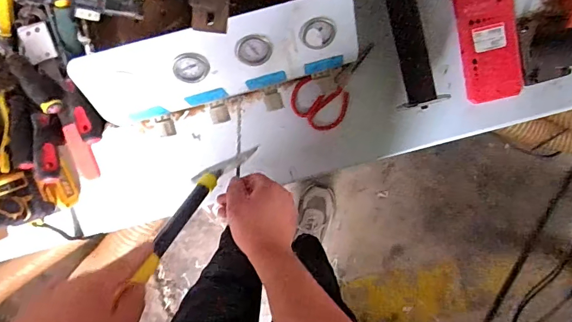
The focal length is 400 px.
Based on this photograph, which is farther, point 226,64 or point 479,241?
point 479,241

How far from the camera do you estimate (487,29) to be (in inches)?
26.07

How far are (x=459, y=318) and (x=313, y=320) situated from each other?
126.9 cm

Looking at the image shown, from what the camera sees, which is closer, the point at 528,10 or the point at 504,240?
the point at 528,10

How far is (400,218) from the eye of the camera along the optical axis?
1408 millimetres

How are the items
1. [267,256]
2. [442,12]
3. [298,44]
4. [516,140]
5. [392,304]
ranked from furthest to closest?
[392,304] > [516,140] > [442,12] > [298,44] > [267,256]

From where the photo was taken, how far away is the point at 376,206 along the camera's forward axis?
4.565ft

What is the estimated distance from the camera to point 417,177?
1380mm

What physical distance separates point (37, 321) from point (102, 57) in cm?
32.6

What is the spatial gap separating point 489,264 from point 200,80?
132.1cm

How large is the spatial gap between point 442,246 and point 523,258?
0.34 m

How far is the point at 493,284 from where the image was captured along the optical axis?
1.47 meters

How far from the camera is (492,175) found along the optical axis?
4.455 feet

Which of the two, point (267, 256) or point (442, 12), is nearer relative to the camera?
point (267, 256)

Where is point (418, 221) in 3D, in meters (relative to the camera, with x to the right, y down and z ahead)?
(0.471, 0.215, 1.406)

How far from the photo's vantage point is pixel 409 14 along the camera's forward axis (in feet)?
1.98

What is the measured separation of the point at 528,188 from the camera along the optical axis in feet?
4.77

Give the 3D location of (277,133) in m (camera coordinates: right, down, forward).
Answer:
(-0.014, -0.050, 0.718)

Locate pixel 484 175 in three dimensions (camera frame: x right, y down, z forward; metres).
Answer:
(0.694, 0.049, 1.359)

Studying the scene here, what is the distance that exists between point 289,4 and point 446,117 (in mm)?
382

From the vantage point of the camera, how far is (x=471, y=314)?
146.5cm

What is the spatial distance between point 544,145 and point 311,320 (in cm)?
120.1

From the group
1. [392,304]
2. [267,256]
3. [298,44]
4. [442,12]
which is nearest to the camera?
[267,256]
